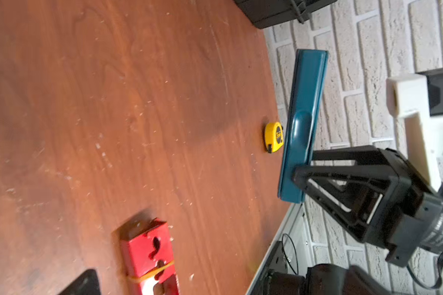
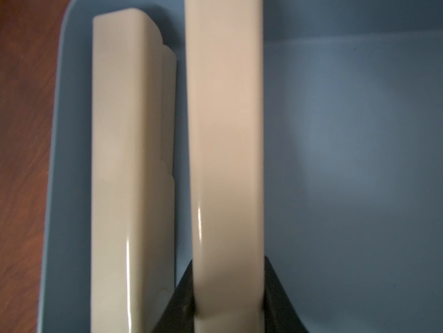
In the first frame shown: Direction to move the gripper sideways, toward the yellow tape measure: right.
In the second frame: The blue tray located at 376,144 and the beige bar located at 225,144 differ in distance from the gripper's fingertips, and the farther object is the blue tray.
